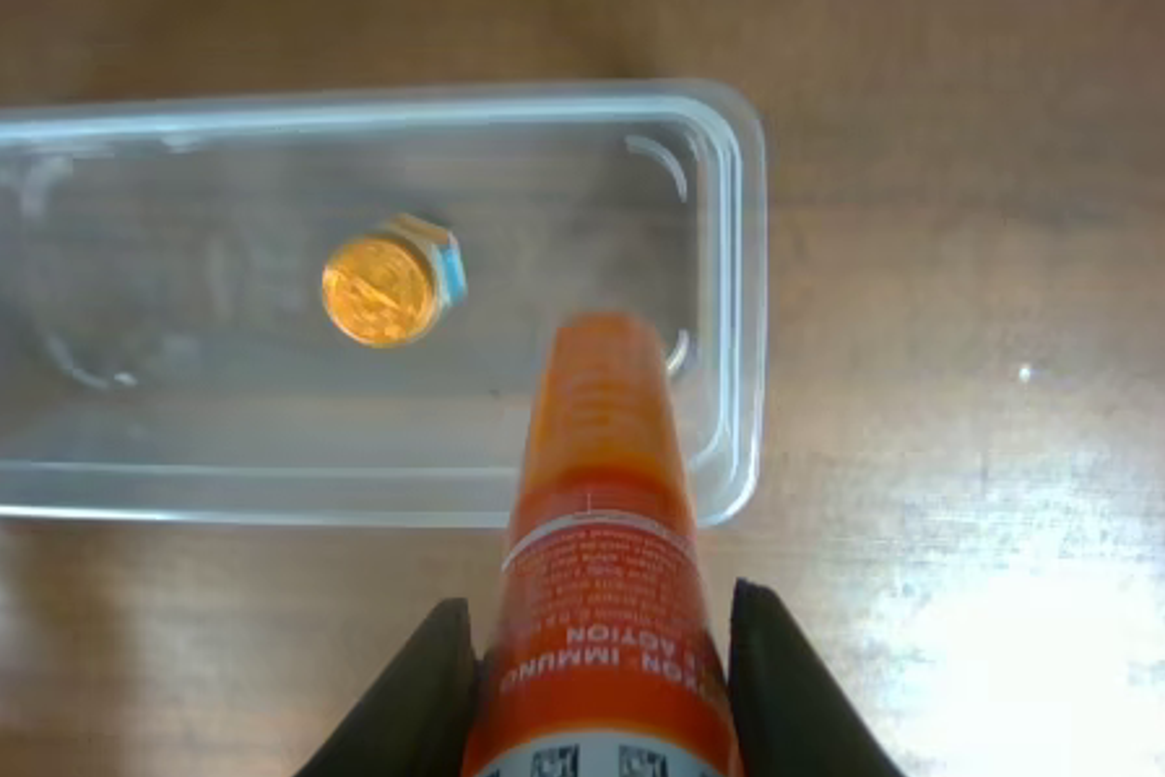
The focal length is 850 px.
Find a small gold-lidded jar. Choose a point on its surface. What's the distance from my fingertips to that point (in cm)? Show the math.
Where the fingertips would meet: at (562, 644), depth: about 9.5 cm
Small gold-lidded jar: at (396, 284), depth: about 29.8 cm
Forward = object depth - fingertip depth = 29.8 - 9.5 = 20.3 cm
Right of the fingertips: about -5.9 cm
Down from the fingertips: about -5.2 cm
Straight-line distance = sqrt(forward^2 + right^2 + down^2) = sqrt(20.3^2 + (-5.9)^2 + (-5.2)^2) = 21.8 cm
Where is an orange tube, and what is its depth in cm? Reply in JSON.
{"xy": [604, 726], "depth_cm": 7.1}
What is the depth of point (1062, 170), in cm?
31.8
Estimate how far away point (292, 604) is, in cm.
40.4
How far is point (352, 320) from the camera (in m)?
0.303
